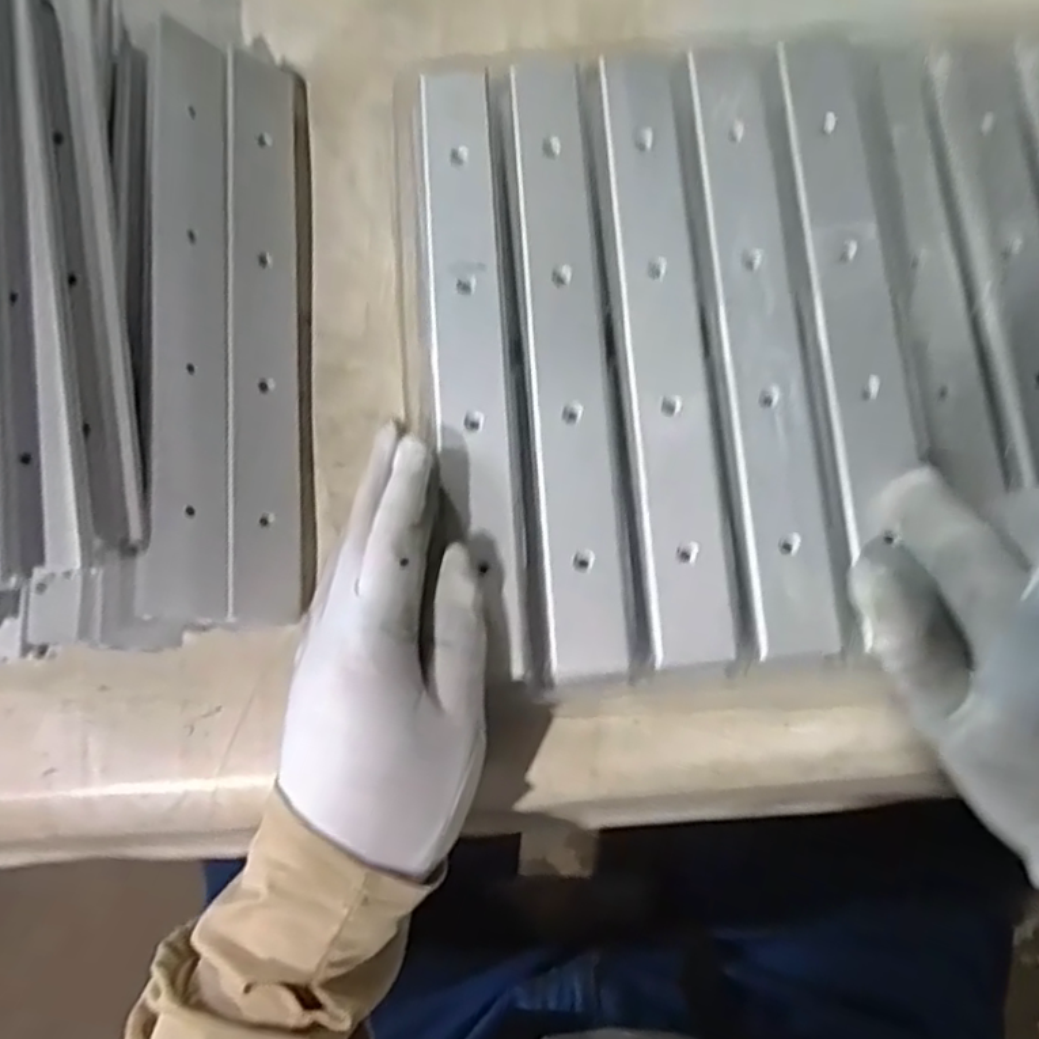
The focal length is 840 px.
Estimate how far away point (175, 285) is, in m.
0.335
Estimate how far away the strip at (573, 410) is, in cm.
33.5
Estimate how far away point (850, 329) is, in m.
0.331
